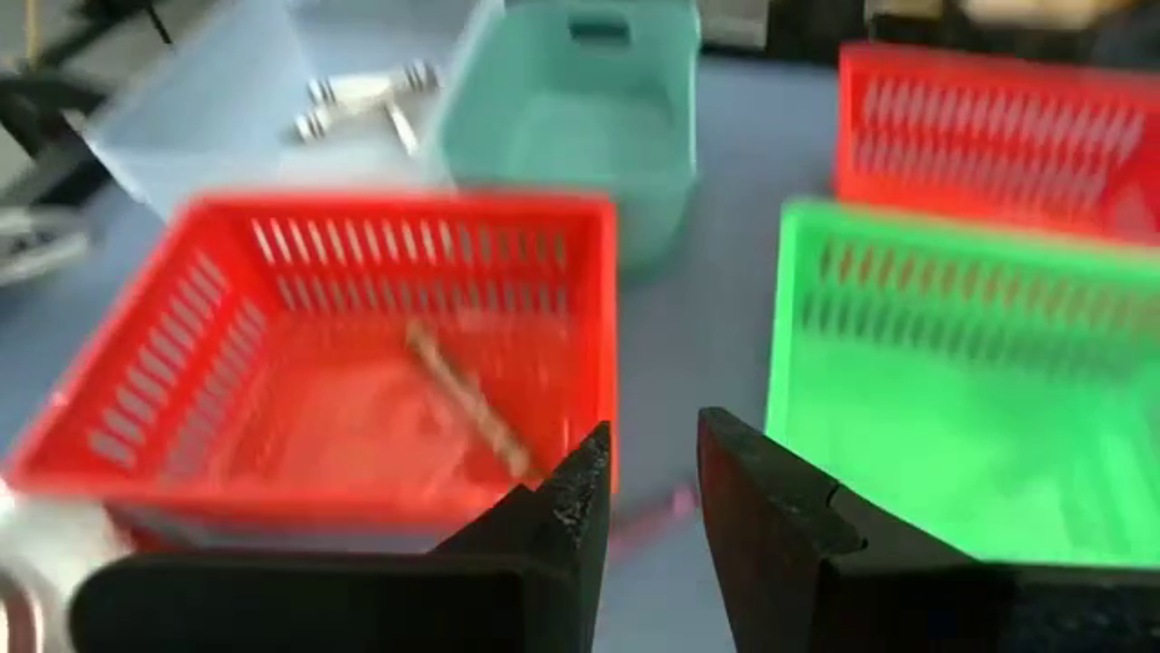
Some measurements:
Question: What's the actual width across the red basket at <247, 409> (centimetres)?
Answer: 15 centimeters

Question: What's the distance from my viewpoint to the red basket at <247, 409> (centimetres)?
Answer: 22 centimeters

